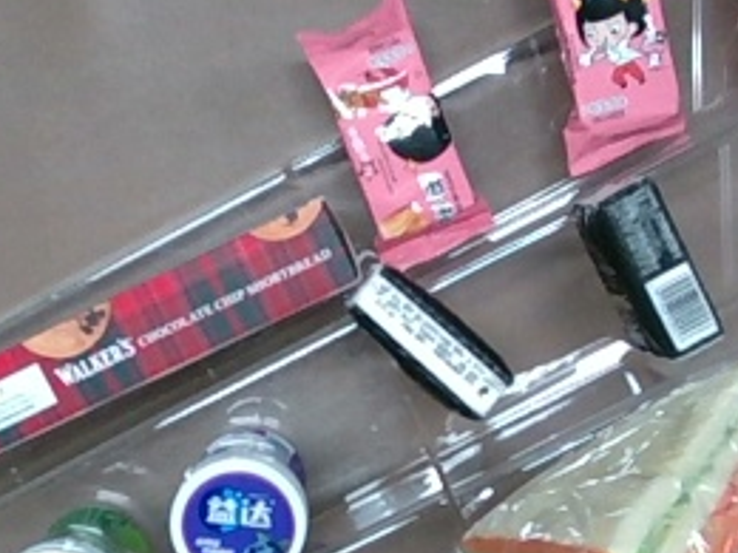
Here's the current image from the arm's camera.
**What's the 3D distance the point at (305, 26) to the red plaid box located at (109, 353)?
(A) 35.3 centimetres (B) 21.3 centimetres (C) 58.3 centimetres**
B

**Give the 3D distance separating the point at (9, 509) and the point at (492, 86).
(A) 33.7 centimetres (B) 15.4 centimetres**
A

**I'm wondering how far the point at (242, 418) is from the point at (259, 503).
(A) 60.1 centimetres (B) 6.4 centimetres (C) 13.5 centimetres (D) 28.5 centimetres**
C

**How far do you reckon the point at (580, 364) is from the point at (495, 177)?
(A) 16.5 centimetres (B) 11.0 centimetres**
B

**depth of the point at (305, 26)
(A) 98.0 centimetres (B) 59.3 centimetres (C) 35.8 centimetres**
B

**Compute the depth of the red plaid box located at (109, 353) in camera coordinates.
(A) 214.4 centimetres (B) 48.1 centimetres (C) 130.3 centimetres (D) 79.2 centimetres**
B

